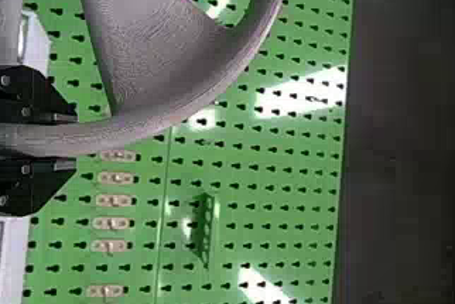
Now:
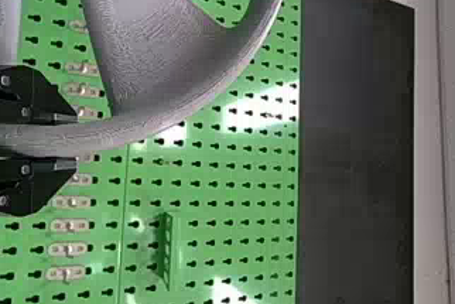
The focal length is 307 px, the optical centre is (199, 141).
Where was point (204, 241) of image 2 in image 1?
[242, 223]
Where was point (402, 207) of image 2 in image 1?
[451, 202]
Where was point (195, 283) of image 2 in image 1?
[232, 265]
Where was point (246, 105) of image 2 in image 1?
[291, 87]
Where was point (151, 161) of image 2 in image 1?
[193, 141]
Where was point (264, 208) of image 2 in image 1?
[305, 195]
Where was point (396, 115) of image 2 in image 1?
[451, 104]
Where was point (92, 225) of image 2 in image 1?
[134, 201]
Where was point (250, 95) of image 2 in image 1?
[296, 77]
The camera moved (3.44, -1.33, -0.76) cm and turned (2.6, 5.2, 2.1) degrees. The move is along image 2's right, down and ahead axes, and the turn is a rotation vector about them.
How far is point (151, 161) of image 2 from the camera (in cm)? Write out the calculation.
Same point in image 1: (193, 141)
Lens distortion: small
Corrected for the turn = (193, 141) rotated by (-2.6, -5.2, -2.1) degrees = (165, 156)
Disparity in x = 165 - 151 = 14 px
Pixels from centre = 165 - 199 = -34 px
Depth = (focal length * move right - pixels from centre * move ahead) / disparity = (307 * 3.44 - (-34) * (-0.76)) / 14 = (1056.08 - 25.84) / 14 = 1030.24 / 14 = 73.6 cm
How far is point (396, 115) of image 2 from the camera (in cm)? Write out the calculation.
Same point in image 1: (451, 104)
Lens distortion: small
Corrected for the turn = (451, 104) rotated by (-2.6, -5.2, -2.1) degrees = (405, 112)
Disparity in x = 405 - 396 = 9 px, too small to triangulate
Estimated depth ≈ 115.2 cm
